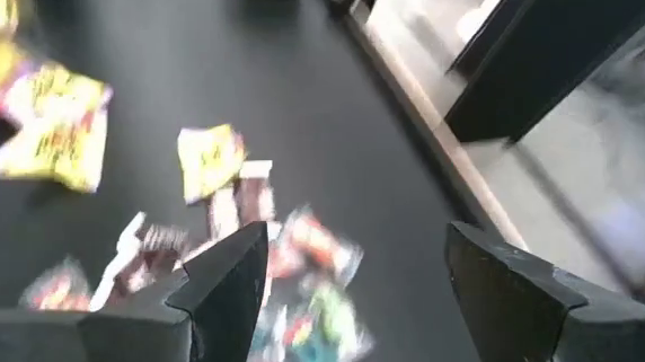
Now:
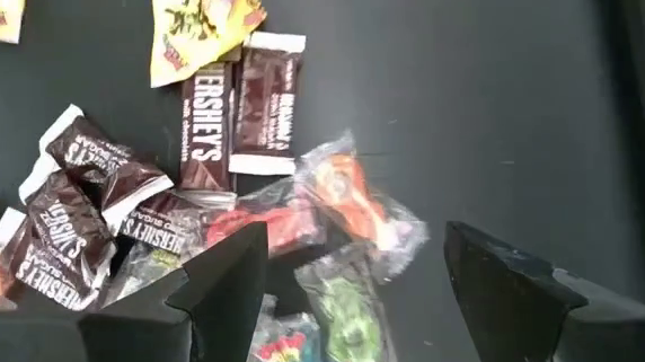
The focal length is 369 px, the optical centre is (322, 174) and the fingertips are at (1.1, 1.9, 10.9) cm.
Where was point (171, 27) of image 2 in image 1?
[200, 166]
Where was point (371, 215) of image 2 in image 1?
[329, 249]
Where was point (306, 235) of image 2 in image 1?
[295, 263]
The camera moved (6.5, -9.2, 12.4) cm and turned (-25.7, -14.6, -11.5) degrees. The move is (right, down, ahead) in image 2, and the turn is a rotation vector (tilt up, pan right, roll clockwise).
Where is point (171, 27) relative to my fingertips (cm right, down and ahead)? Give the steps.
In image 1: (200, 166)
Lens distortion: small
With the camera's turn undone = (200, 166) rotated by (25.7, 14.6, 11.5) degrees = (312, -26)
Parallax in x = 312 - 171 = 141 px
Pixels from centre = 312 - 322 = -10 px
Depth = (focal length × move right - pixels from centre × move ahead) / parallax = (369 × 6.5 - (-10) × 12.4) / 141 = (2398.5 - (-124)) / 141 = 2522.5 / 141 = 17.9 cm
Right of the camera = (x - centre x) × depth / focal length = (171 - 322) × 17.9 / 369 = -7.3 cm
Down from the camera = (y - centre y) × depth / focal length = (27 - 174) × 17.9 / 369 = -7.1 cm
Offset = (right, down, depth) - fingertips = (-7.3, -7.1, 17.9) - (1.1, 1.9, 10.9) = (-8.4, -9.0, 7.0) cm
Between the fingers? no
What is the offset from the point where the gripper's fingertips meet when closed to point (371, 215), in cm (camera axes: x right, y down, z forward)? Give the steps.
In image 1: (329, 249)
Lens distortion: small
With the camera's turn undone = (329, 249) rotated by (25.7, 14.6, 11.5) degrees = (428, 90)
Parallax in y = 90 - 215 = -125 px
Pixels from centre = 90 - 174 = -84 px
Depth = (focal length × move down - pixels from centre × move ahead) / parallax = (369 × (-9.2) - (-84) × 12.4) / (-125) = (-3394.8 - (-1041.6)) / (-125) = -2353.2 / (-125) = 18.8 cm
Right of the camera = (x - centre x) × depth / focal length = (371 - 322) × 18.8 / 369 = 2.5 cm
Down from the camera = (y - centre y) × depth / focal length = (215 - 174) × 18.8 / 369 = 2.1 cm
Offset = (right, down, depth) - fingertips = (2.5, 2.1, 18.8) - (1.1, 1.9, 10.9) = (1.4, 0.2, 7.9) cm
Between the fingers? no
